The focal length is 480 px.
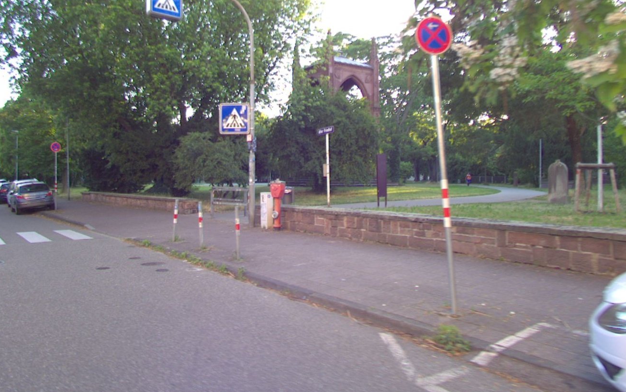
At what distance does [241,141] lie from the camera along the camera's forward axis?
73.0ft

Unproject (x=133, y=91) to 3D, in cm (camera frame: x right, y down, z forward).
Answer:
(-942, -531, 2438)

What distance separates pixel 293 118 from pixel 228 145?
21.8 ft

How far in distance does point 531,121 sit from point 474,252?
17.5 m

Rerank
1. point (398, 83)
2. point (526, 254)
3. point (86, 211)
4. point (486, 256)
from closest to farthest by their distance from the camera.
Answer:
point (526, 254) < point (486, 256) < point (86, 211) < point (398, 83)

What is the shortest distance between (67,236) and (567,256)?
474 inches

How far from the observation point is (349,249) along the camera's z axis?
9310 millimetres

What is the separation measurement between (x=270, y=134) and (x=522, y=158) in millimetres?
32332

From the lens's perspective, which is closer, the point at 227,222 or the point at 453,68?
the point at 227,222

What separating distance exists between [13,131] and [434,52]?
6046 cm

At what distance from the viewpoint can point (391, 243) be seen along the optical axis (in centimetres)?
953

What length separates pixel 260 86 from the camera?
82.2ft

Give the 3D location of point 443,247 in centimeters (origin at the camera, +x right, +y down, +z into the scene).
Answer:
(230, 88, 862)

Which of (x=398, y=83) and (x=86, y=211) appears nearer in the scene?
(x=86, y=211)

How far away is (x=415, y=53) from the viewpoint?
585cm

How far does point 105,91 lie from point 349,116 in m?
13.7

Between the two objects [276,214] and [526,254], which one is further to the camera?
[276,214]

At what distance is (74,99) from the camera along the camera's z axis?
23296mm

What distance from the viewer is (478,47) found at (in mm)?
4794

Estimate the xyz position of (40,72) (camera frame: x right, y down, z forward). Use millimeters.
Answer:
(-14330, -6323, 24112)

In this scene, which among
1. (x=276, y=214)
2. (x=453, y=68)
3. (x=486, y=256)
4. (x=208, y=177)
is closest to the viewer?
(x=486, y=256)

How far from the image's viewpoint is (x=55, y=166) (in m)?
44.5

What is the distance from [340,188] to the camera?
3335 cm
